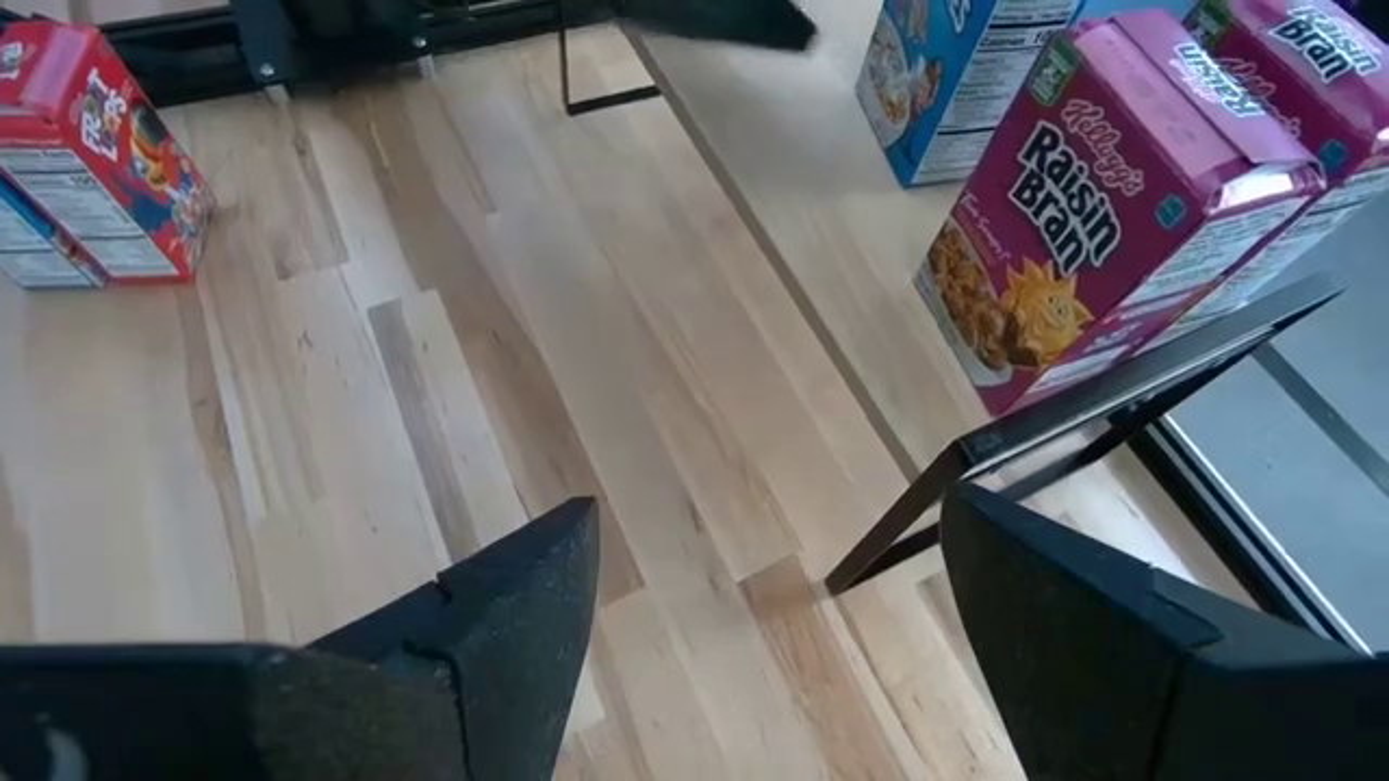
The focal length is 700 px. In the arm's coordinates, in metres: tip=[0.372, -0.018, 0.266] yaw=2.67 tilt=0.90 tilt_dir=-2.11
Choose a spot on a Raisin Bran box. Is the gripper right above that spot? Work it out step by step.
Raisin Bran box: pixel (1144, 172)
Where the gripper would land: (682, 715)
Offset right in the picture ≈ 0.106 m
Offset up in the picture ≈ 0.105 m
Picture right, in the arm's axes = (cos(yaw), sin(yaw)) = (cos(2.67), sin(2.67)) = (-0.891, 0.454)
Picture up, in the arm's axes = (-sin(yaw), cos(yaw)) = (-0.454, -0.891)
Move = offset right × picture right + offset up × picture up = 0.106 × (-0.891, 0.454) + 0.105 × (-0.454, -0.891) = (-0.142, -0.045) m
Goal = tip + move = (0.372, -0.018) + (-0.142, -0.045) = (0.230, -0.063) m
Distance to move = √((-0.142)² + (-0.045)²) = 0.149 m
Lined up (within 0.02 m)? 0.149 ≥ 0.02, so no
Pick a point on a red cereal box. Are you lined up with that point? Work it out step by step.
Red cereal box: pixel (94, 161)
Where the gripper would land: (682, 715)
Offset right in the picture ≈ -0.309 m
Offset up in the picture ≈ 0.239 m
Picture right, in the arm's axes = (cos(yaw), sin(yaw)) = (cos(2.67), sin(2.67)) = (-0.891, 0.454)
Picture up, in the arm's axes = (-sin(yaw), cos(yaw)) = (-0.454, -0.891)
Move = offset right × picture right + offset up × picture up = -0.309 × (-0.891, 0.454) + 0.239 × (-0.454, -0.891) = (0.167, -0.353) m
Goal = tip + move = (0.372, -0.018) + (0.167, -0.353) = (0.539, -0.371) m
Distance to move = √(0.167² + (-0.353)²) = 0.391 m
Lined up (within 0.02 m)? 0.391 ≥ 0.02, so no
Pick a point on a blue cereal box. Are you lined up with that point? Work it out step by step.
Blue cereal box: pixel (951, 46)
Where the gripper would land: (682, 715)
Offset right in the picture ≈ 0.091 m
Offset up in the picture ≈ 0.220 m
Picture right, in the arm's axes = (cos(yaw), sin(yaw)) = (cos(2.67), sin(2.67)) = (-0.891, 0.454)
Picture up, in the arm's axes = (-sin(yaw), cos(yaw)) = (-0.454, -0.891)
Move = offset right × picture right + offset up × picture up = 0.091 × (-0.891, 0.454) + 0.220 × (-0.454, -0.891) = (-0.181, -0.155) m
Goal = tip + move = (0.372, -0.018) + (-0.181, -0.155) = (0.191, -0.173) m
Distance to move = √((-0.181)² + (-0.155)²) = 0.238 m
Lined up (within 0.02 m)? 0.238 ≥ 0.02, so no
